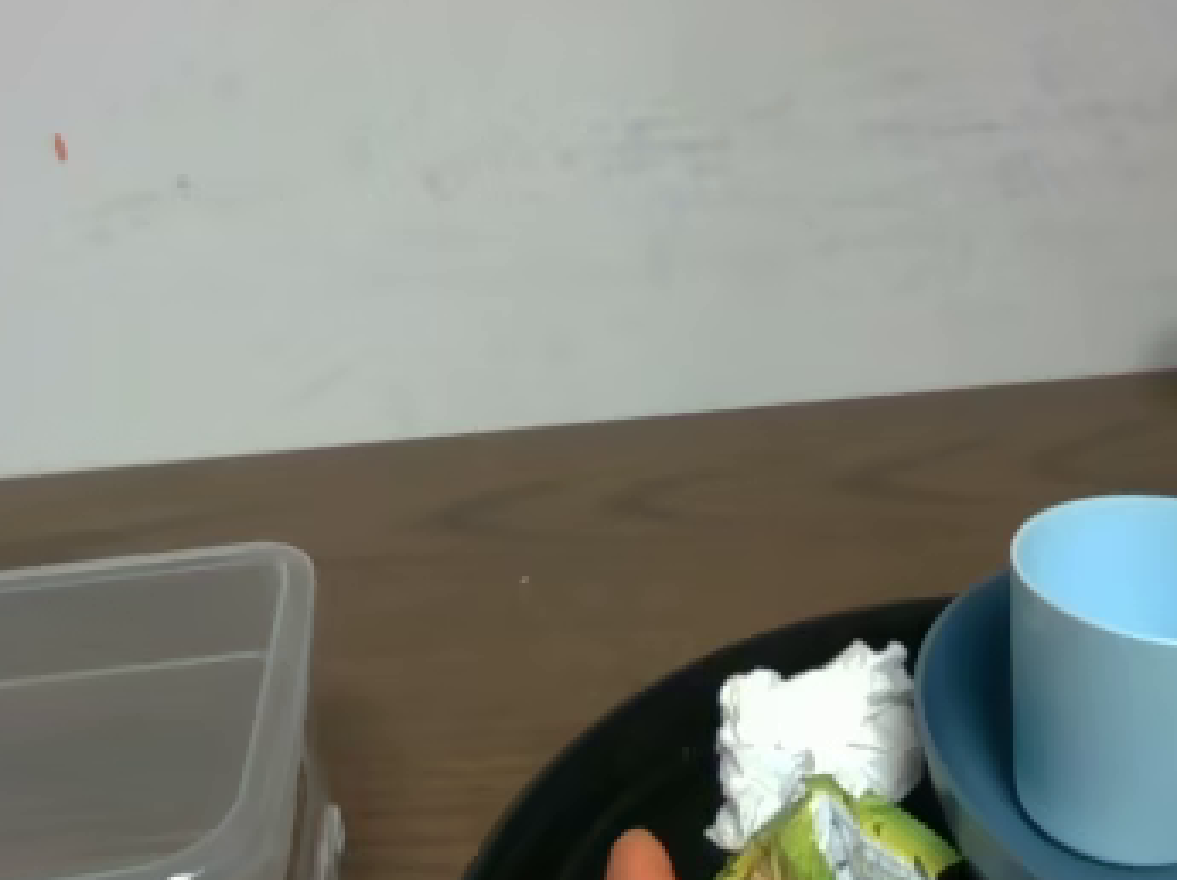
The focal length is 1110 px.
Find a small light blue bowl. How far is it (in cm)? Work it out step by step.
Pixel: (1175, 598)
Edge pixels: (1173, 499), (1173, 861)
Size in pixels = 861 - 499 = 362 px
Real size ≈ 10.0 cm
Depth = focal length · real size / size in pixels = 1110 · 10.0 / 362 = 30.7 cm
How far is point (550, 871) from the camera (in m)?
0.32
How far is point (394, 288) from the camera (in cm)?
57.3
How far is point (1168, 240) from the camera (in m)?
0.59
